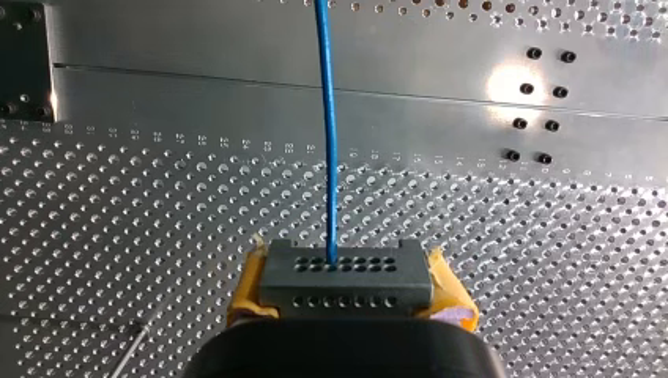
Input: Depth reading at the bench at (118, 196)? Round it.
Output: The depth is 45 centimetres.
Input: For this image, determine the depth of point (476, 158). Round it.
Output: Around 44 centimetres.
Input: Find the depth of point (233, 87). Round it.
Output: Around 42 centimetres.
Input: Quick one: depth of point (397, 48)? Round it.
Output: It's 41 centimetres away.
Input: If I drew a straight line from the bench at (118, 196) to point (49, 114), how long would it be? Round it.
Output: Just about 9 centimetres.
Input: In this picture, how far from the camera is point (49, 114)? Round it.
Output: It's 42 centimetres away.
